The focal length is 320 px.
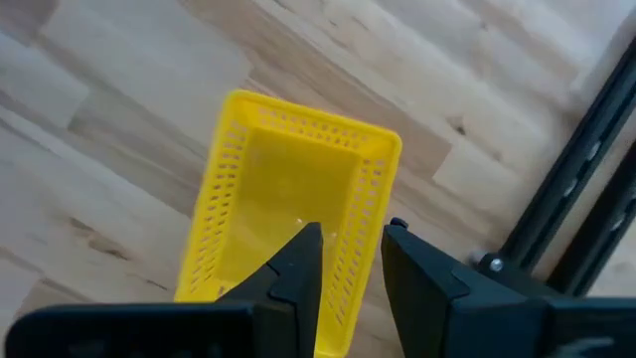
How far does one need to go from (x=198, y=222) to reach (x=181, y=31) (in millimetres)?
151

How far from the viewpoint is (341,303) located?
22.8 cm

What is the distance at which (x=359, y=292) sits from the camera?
20.8 cm

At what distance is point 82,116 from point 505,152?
33.8cm

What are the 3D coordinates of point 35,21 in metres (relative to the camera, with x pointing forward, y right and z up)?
(0.230, -0.208, 0.114)

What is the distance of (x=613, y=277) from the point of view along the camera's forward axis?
29.1 centimetres

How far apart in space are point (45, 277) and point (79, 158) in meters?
0.093

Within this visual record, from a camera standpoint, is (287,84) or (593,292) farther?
(593,292)

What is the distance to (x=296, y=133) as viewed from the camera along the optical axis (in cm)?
24.0

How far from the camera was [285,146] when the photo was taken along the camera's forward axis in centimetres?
25.3

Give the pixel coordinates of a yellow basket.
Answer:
(288, 199)

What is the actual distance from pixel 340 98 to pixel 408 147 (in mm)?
69

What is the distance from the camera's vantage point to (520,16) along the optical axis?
10.74 inches

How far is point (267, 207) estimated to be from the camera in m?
0.254

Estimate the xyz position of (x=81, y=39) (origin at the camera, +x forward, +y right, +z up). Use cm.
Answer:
(23.4, -17.8, 10.3)

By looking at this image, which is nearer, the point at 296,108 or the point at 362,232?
the point at 296,108

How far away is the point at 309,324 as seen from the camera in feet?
0.242

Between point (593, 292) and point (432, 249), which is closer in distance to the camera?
point (432, 249)
